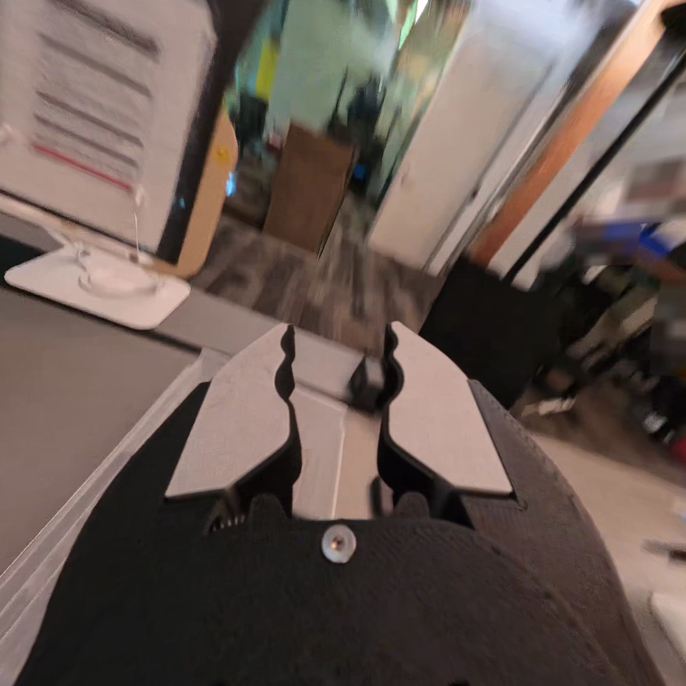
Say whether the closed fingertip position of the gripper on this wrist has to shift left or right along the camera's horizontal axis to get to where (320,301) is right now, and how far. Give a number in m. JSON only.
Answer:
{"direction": "left", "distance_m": 0.177}

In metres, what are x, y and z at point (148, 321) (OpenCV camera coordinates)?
(-0.337, -0.038, 0.500)

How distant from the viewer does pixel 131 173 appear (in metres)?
0.379

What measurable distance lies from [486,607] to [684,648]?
0.880 meters

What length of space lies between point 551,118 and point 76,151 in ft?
16.116

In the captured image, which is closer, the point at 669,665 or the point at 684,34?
the point at 669,665

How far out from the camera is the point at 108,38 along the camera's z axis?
333 mm

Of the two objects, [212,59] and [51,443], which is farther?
[212,59]

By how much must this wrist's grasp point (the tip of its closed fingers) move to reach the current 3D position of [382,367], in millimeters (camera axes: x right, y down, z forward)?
(84, 59, 459)

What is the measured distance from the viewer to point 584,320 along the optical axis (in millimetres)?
2428

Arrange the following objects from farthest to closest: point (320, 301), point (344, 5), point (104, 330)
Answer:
point (344, 5) → point (320, 301) → point (104, 330)

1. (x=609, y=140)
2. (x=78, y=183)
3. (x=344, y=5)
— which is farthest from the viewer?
(x=344, y=5)

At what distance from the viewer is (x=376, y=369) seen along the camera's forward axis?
58.4 cm

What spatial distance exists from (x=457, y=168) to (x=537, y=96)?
2.996 ft

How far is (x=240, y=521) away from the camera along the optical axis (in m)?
0.067

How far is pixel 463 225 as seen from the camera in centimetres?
379.5

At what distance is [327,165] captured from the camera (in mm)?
2389

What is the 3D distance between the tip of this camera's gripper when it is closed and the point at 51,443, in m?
0.387

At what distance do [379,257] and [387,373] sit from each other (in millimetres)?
3481

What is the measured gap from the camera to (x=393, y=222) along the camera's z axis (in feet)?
12.702

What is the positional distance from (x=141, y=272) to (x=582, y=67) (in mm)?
4685

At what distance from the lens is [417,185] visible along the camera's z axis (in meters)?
3.600

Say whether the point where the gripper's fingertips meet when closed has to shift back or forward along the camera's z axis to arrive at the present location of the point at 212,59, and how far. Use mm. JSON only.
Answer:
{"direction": "forward", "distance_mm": 201}

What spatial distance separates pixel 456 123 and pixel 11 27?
3.921 meters

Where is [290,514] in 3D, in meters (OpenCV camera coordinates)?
(-0.067, 0.218, 0.367)

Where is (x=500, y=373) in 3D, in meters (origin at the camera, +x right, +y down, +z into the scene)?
(0.504, 0.099, 0.924)
